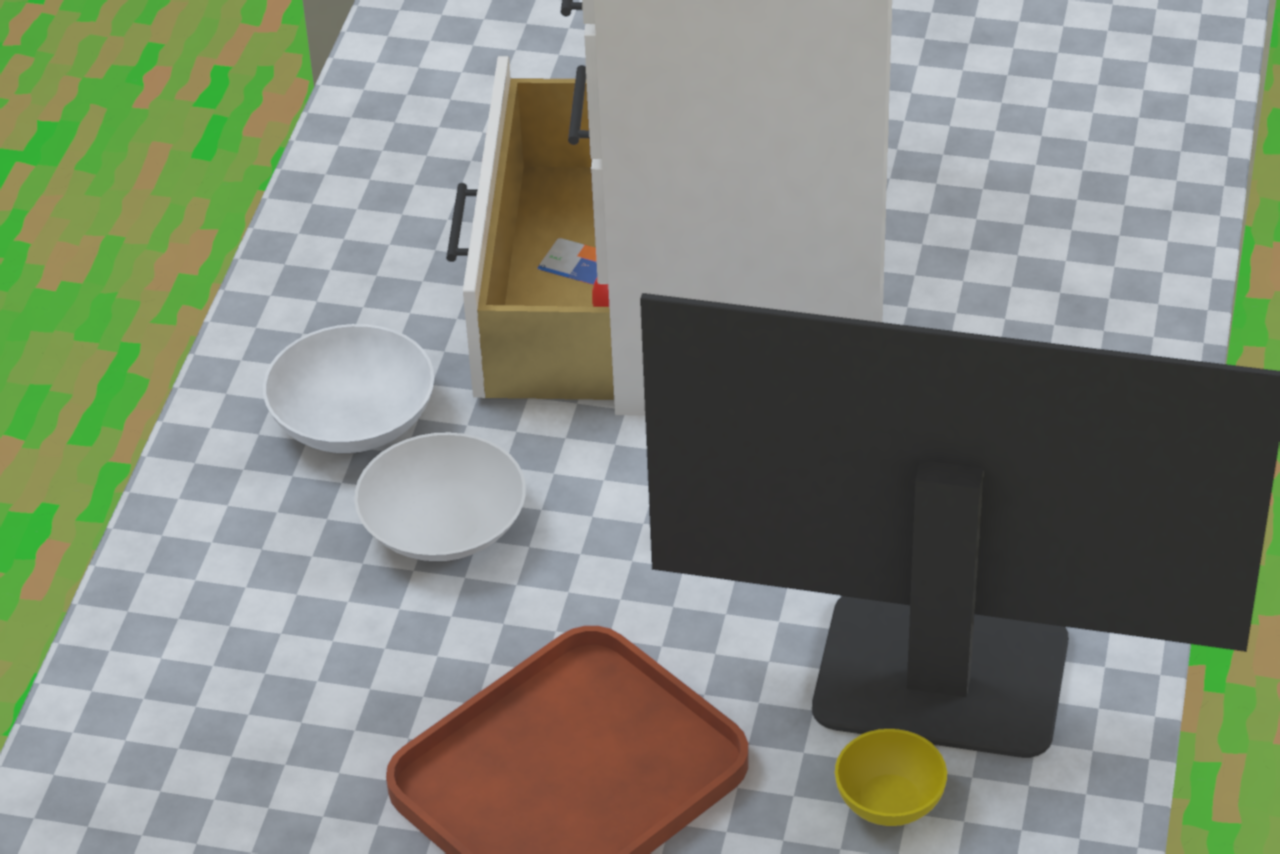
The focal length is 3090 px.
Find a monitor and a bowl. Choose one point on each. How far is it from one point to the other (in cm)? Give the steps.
Monitor: pixel (955, 501), depth ≈ 264.3 cm
Bowl: pixel (890, 776), depth ≈ 275.8 cm
Offset in the image plane ≈ 25.2 cm
Depth offset = 275.8 - 264.3 = 11.5 cm
Straight-line distance = √(offset in the image plane² + depth offset²) = √(25.2² + 11.5²) = 27.7 cm
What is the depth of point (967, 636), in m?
2.757
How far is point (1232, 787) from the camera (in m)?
3.901
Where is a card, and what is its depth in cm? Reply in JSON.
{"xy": [571, 261], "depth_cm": 326.2}
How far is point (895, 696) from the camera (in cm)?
281.8
